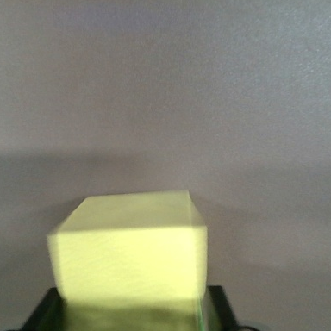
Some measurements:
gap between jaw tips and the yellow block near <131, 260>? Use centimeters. I'd put it at 4.2 centimeters.
